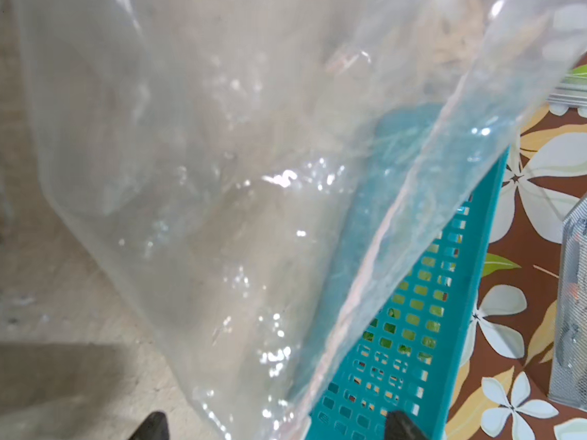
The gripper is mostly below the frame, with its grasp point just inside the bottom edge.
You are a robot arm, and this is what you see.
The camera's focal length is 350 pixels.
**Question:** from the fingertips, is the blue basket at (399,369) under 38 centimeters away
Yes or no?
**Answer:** yes

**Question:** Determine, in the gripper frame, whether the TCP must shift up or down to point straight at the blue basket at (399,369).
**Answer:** down

